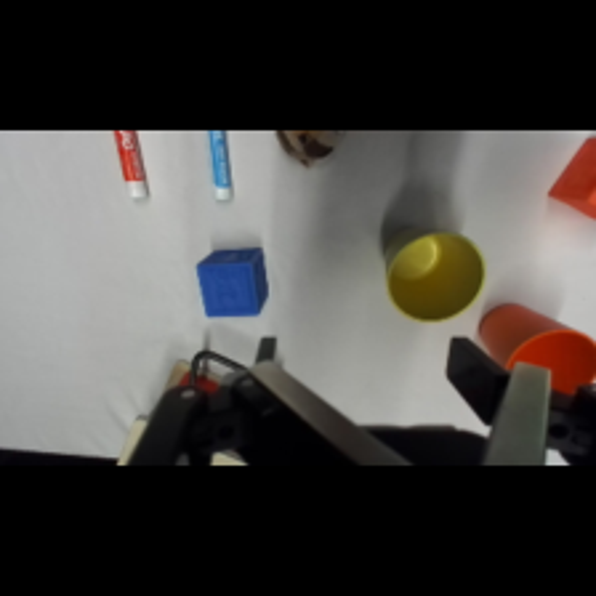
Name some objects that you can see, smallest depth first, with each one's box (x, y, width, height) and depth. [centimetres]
- orange cup: [479, 303, 117, 93], 29.9 cm
- blue marker: [208, 130, 26, 70], 30.4 cm
- red marker: [114, 130, 35, 70], 30.9 cm
- blue cube: [197, 247, 72, 70], 30.9 cm
- yellow cup: [386, 229, 98, 93], 33.1 cm

